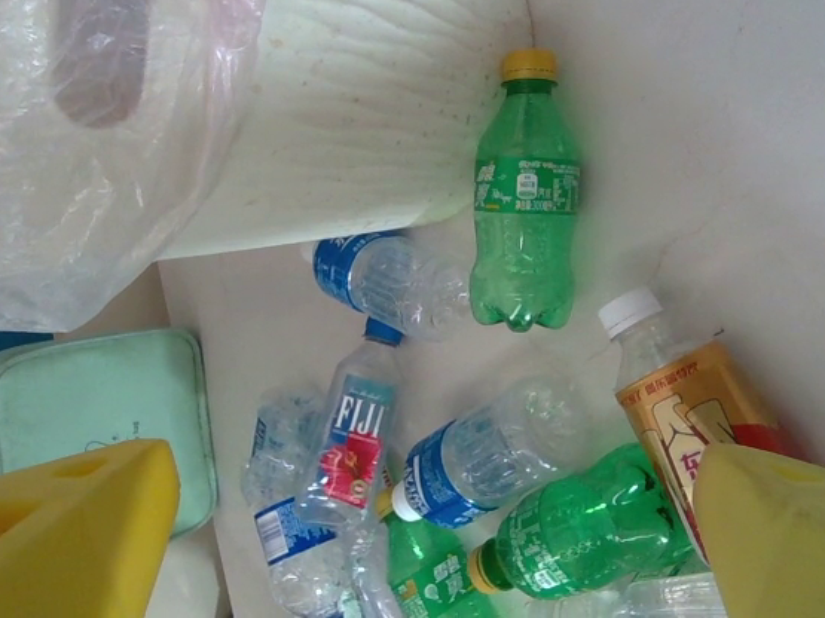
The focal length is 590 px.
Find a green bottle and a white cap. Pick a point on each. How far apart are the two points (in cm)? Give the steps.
Green bottle: pixel (601, 525), depth ≈ 30.4 cm
White cap: pixel (636, 305), depth ≈ 30.0 cm
Offset in the image plane ≈ 11.7 cm
Depth offset = 30.4 − 30.0 = 0.4 cm
Straight-line distance = √(offset in the image plane² + depth offset²) = √(11.7² + 0.4²) = 11.7 cm
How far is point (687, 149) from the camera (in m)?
0.309
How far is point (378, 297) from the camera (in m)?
0.408
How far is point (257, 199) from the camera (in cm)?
27.2
